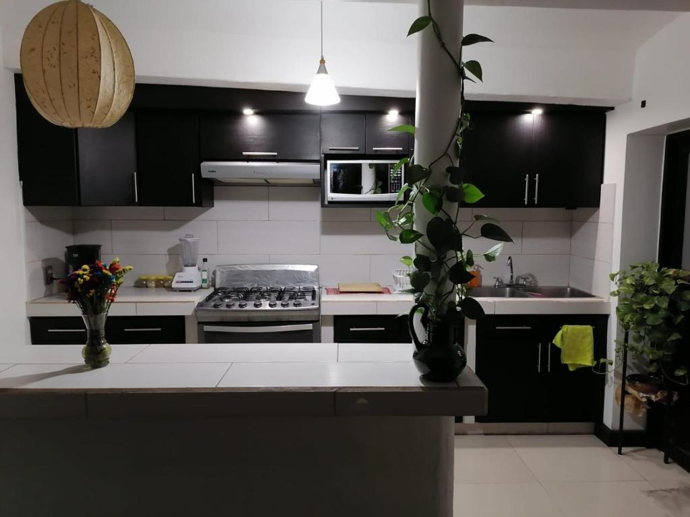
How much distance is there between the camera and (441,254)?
1.49m

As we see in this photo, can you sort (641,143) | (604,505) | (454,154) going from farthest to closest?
(641,143) → (604,505) → (454,154)

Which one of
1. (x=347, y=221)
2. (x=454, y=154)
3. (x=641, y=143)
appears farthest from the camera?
(x=347, y=221)

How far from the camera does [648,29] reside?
9.30 ft

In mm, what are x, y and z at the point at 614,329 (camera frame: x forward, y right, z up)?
(3162, 1752, -462)

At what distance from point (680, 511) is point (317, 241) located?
8.79 ft

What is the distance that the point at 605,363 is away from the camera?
3166 mm

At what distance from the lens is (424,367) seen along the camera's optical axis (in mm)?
1578

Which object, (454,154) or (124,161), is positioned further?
(124,161)

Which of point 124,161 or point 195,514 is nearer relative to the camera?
point 195,514

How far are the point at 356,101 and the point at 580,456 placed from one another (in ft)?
8.77

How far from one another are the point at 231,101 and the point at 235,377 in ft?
6.79

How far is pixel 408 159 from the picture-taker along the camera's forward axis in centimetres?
155

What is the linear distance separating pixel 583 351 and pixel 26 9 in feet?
12.7

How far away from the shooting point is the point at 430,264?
150 cm

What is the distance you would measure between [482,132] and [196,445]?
8.75 ft

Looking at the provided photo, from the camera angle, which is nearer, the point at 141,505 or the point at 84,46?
the point at 84,46

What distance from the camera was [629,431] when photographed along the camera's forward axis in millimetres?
3164

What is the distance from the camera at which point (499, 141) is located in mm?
3336

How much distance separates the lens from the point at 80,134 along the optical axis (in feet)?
9.96

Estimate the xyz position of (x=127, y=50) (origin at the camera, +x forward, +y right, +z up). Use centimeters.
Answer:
(141, -63, 60)

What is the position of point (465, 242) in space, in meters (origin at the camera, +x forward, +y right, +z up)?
(3.71, 0.92, 0.12)

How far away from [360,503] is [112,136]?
2.67 metres
